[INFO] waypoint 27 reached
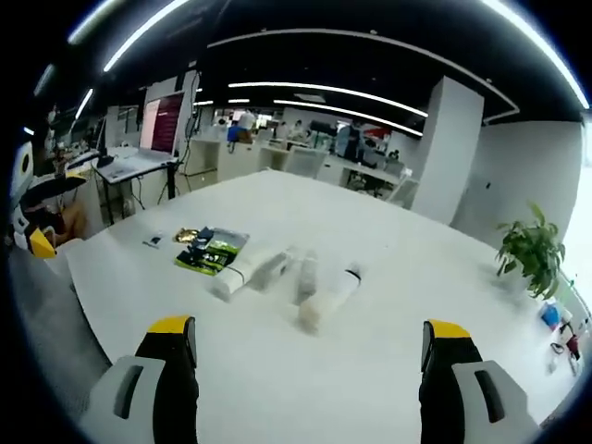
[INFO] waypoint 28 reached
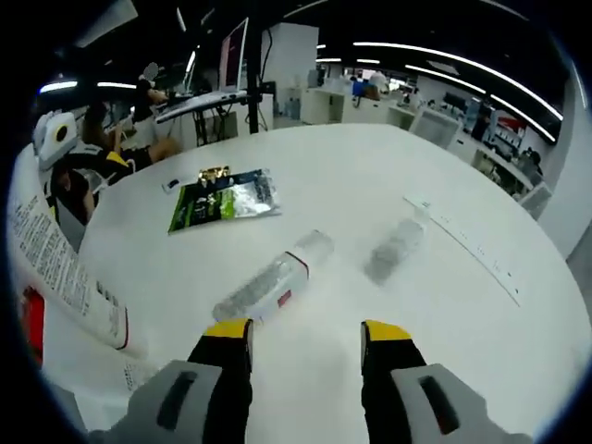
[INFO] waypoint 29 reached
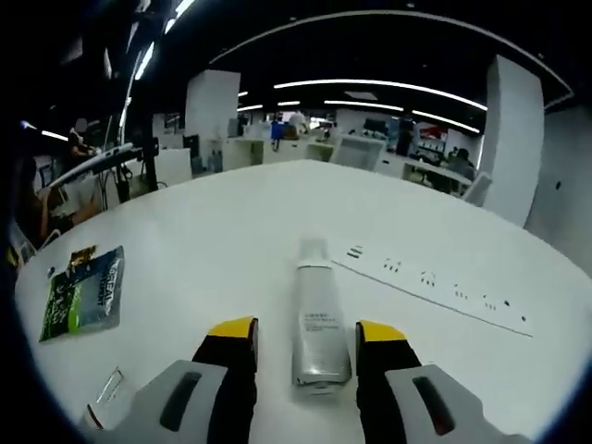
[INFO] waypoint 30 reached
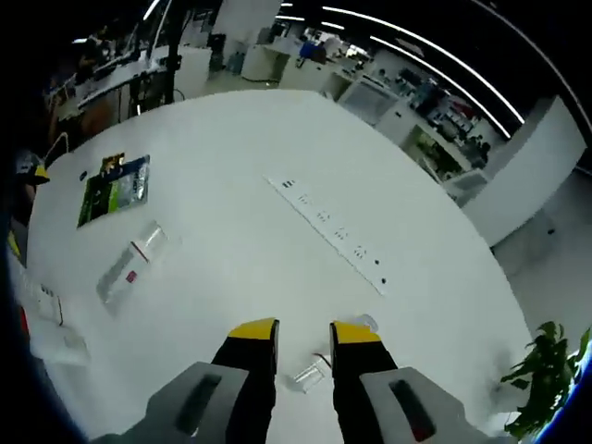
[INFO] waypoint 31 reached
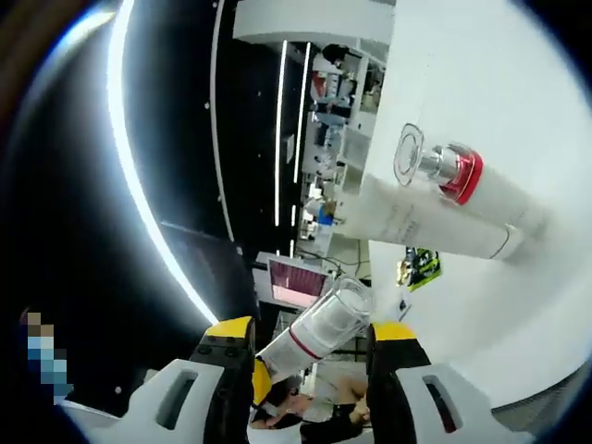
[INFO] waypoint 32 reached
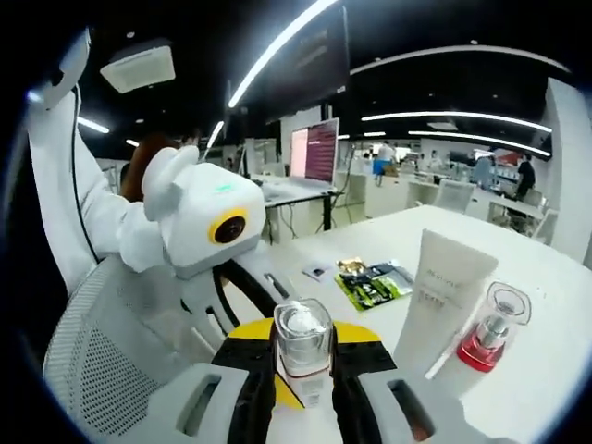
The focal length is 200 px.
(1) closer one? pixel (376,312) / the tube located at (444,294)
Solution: The tube located at (444,294).
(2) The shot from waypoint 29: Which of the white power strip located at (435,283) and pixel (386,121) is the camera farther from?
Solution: Pixel (386,121).
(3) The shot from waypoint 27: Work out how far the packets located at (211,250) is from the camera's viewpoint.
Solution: 37.5cm.
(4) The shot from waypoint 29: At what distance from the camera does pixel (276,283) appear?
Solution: 16.1cm.
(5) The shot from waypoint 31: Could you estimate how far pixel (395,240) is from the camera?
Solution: 14.7cm.
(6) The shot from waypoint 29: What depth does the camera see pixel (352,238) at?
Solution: 23.6cm.
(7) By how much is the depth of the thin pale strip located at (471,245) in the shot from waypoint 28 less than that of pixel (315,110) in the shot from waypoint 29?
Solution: 426.1cm.
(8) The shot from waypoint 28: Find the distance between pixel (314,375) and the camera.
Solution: 11.8cm.
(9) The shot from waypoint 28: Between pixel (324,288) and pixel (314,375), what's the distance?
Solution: 8.2cm.
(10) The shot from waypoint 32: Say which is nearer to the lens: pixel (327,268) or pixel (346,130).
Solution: Pixel (327,268).
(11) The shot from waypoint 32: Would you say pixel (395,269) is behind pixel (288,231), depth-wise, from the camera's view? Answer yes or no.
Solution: No.
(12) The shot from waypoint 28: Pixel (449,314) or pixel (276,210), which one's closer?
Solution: Pixel (449,314).
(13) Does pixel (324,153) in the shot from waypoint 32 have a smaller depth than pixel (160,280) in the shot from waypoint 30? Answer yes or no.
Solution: No.
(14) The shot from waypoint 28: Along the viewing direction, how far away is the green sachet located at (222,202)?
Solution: 25.7cm.
